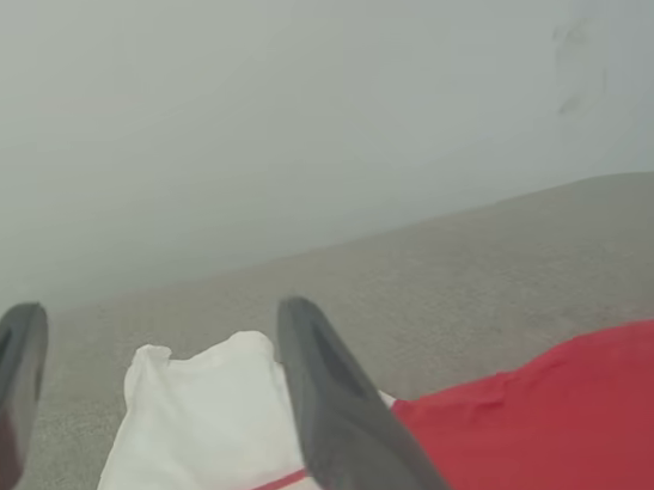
The actual distance between point <84, 163> and point <277, 209> is close to 0.230m.
Of point <262, 433> and point <66, 145>, the lower depth value goes to point <262, 433>.
Measured in 3D, the distance from point <280, 236> to point <262, 433> is 0.430m.
The z-distance from the camera to point <280, 236> is 0.699m.
